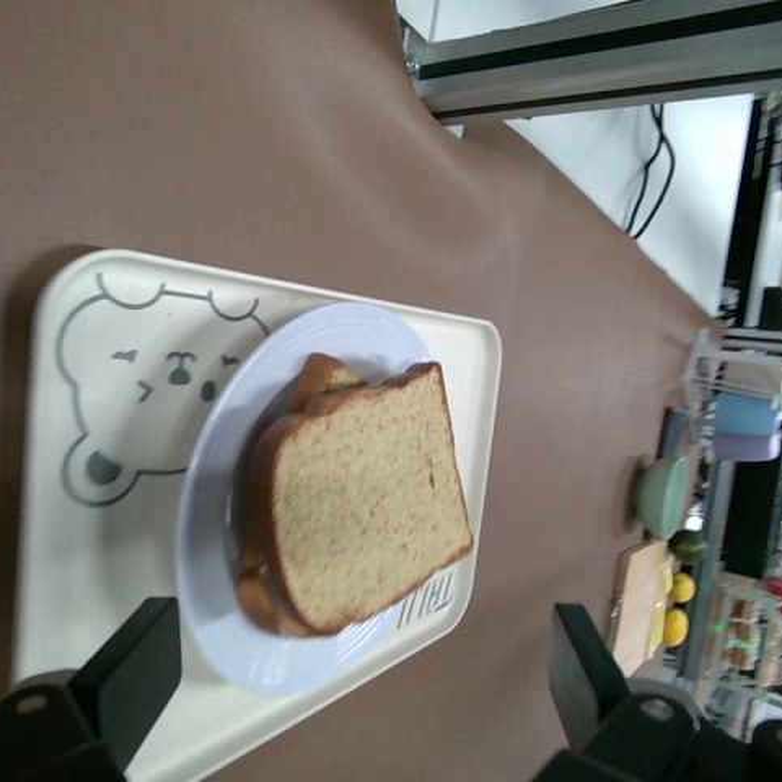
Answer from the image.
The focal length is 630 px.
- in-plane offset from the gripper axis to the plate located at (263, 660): 6.6 cm left; 9.0 cm down.
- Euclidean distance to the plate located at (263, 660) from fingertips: 19.4 cm.
